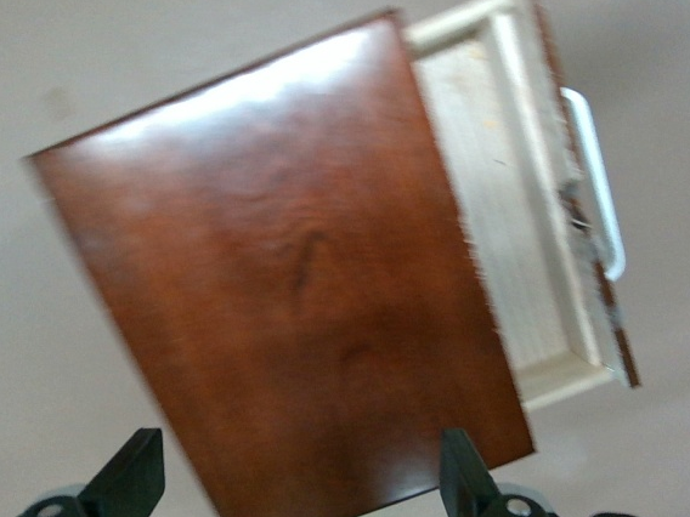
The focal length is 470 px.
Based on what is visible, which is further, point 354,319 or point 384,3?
point 384,3

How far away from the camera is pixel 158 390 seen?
1.117ft

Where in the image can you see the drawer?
(510, 210)

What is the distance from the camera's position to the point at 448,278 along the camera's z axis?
336mm

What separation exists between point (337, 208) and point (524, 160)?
16.6 centimetres

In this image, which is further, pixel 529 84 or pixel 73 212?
pixel 529 84

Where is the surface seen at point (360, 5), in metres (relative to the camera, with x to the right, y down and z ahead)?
(0.015, -0.259, 0.482)

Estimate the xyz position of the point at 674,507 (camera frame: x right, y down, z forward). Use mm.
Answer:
(448, 339, 646)

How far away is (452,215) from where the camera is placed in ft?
1.07

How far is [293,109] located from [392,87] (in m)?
0.07

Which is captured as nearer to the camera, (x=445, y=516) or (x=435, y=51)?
(x=435, y=51)

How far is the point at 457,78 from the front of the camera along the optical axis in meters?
0.38

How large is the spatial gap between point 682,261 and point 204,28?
601mm

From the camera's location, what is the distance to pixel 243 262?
324 mm

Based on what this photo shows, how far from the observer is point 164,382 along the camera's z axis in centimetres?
34.0

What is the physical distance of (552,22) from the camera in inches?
19.50

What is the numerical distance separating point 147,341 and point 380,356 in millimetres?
169

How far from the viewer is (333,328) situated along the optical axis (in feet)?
1.11
